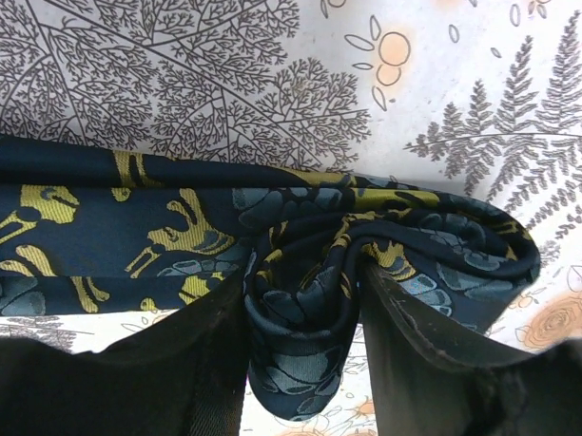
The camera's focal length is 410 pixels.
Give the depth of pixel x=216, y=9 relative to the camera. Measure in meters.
approx. 0.112m
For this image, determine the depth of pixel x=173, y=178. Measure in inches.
approx. 4.9in
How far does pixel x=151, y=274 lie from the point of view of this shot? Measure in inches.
approx. 5.4in
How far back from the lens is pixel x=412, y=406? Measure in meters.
approx. 0.072m
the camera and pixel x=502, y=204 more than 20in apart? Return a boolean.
false
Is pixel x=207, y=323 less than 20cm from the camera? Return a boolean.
true
